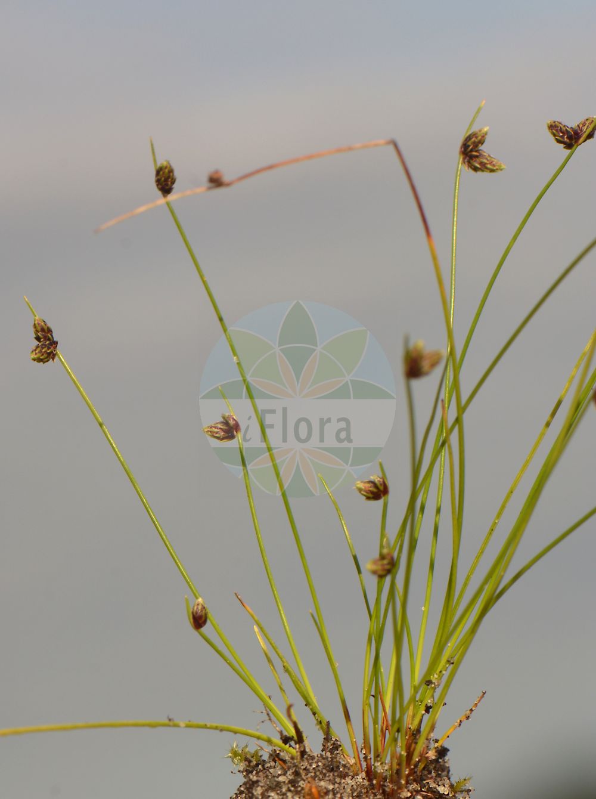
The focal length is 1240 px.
The reddish brown stalk near (269, 168) and the slender green stem near (260, 418): which is further from the camera? -> The slender green stem
The dark brown flower head near (478, 154) — depth? -> Roughly 0.143m
what's the real distance the reddish brown stalk near (269, 168) to the slender green stem near (260, 418) -> Roughly 0.037m
